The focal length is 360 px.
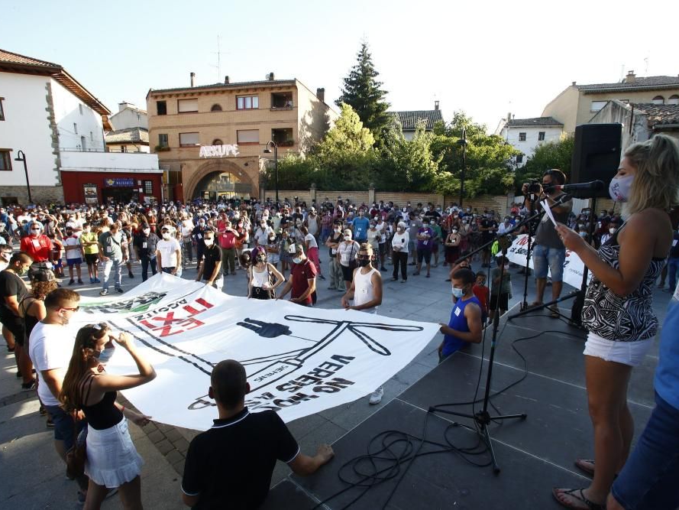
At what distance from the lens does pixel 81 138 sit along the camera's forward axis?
33575 millimetres

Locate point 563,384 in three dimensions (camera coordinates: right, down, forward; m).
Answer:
(2.37, 1.37, 3.75)

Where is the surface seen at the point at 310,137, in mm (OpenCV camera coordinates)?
(-2940, -11987, 36507)

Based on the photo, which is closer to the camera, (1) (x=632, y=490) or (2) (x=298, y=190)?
(1) (x=632, y=490)

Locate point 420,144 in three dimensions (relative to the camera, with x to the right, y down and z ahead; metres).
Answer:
(6.19, -8.41, 27.21)

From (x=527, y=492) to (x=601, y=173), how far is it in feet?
13.6

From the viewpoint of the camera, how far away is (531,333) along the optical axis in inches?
204

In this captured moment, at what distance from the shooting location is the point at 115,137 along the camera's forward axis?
48.0 m

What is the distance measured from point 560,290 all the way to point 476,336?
9.86 feet

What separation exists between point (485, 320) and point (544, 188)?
175cm

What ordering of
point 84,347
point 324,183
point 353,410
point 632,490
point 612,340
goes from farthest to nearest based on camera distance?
point 324,183 → point 353,410 → point 84,347 → point 612,340 → point 632,490

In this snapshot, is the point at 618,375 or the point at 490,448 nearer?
the point at 618,375

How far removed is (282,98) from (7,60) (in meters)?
20.7

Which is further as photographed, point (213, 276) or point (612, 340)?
point (213, 276)

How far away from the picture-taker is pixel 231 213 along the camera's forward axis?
18.8 m

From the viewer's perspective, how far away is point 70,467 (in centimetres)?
263

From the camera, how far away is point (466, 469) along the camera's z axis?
8.53 ft

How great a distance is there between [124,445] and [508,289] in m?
5.69

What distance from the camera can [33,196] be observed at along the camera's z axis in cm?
2895

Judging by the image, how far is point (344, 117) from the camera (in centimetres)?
3132

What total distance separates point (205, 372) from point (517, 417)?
300 centimetres

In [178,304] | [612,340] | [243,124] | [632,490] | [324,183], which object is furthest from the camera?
[243,124]

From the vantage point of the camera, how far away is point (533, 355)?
14.7 ft
